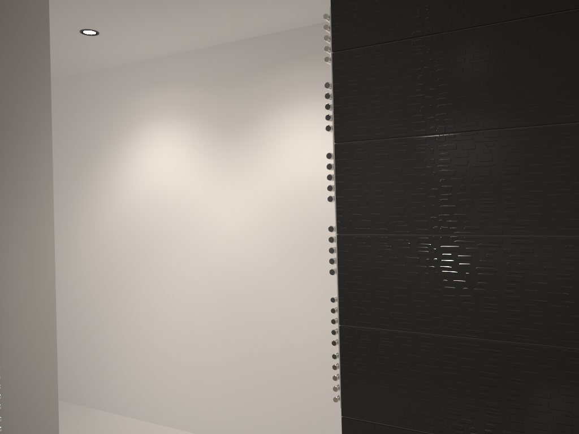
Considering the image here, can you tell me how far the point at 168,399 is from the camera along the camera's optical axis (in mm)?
3424

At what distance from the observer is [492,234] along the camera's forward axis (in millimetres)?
1329

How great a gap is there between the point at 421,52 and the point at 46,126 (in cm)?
145

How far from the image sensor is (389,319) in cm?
146

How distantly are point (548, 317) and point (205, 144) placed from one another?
242 cm

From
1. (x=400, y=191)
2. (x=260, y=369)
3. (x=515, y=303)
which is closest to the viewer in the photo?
(x=515, y=303)

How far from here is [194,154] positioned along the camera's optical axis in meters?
3.30

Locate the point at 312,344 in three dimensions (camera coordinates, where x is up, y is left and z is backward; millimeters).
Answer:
(-834, -136, -2903)

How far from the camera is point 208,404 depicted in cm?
326

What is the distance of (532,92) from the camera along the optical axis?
128 centimetres

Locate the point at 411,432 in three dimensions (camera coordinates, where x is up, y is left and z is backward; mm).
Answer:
(-664, -349, -1436)

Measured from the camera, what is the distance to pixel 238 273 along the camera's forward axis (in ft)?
10.3

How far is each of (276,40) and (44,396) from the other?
2198 mm

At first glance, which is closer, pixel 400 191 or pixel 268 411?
pixel 400 191

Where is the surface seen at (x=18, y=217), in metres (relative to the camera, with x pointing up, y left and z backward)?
(-0.06, 1.01, -1.86)

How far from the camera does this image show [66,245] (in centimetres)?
390

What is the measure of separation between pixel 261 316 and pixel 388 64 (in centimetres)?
201

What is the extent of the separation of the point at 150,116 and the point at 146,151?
0.25 metres

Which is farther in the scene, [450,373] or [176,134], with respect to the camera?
[176,134]

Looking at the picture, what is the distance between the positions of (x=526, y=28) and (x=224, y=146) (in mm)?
2157

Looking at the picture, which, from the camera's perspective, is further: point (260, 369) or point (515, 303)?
point (260, 369)

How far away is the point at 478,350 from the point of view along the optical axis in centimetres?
135

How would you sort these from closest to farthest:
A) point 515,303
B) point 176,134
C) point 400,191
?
point 515,303 < point 400,191 < point 176,134
